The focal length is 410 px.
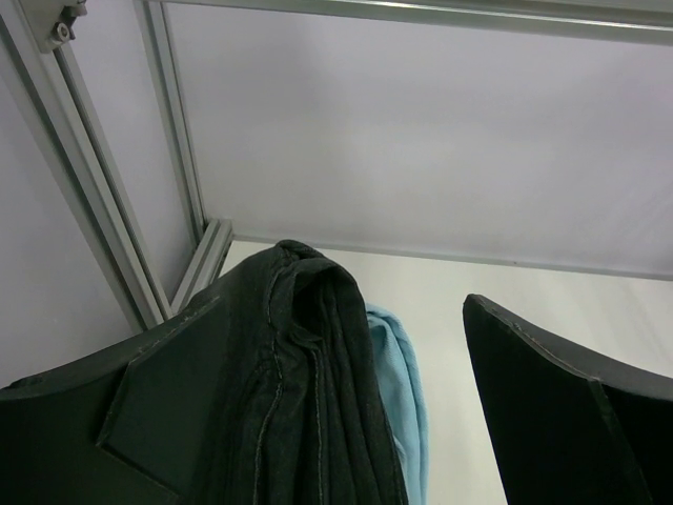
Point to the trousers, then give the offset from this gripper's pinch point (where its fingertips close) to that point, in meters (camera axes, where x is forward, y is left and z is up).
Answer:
[315, 400], offset (0.107, 0.017, -0.073)

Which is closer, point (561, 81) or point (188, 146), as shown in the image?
point (561, 81)

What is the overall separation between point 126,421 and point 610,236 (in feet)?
2.895

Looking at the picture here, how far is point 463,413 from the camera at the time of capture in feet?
1.851

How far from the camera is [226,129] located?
659mm

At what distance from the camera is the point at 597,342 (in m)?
0.667

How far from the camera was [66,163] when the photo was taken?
357mm

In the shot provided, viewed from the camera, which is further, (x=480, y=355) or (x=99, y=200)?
(x=99, y=200)

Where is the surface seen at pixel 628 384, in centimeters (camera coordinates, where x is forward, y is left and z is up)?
(6.9, -4.9, -2.2)

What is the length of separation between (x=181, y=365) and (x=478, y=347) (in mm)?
90

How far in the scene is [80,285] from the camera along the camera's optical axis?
0.419 m

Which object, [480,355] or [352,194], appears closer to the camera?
[480,355]

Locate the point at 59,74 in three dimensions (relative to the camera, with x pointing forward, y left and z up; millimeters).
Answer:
(311, 217, 137)

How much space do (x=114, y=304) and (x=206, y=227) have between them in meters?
0.317

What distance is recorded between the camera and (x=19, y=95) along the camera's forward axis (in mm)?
308

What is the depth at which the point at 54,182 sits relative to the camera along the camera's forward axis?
1.195 ft

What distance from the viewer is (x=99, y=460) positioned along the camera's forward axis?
0.242ft

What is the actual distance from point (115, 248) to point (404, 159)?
0.450 meters
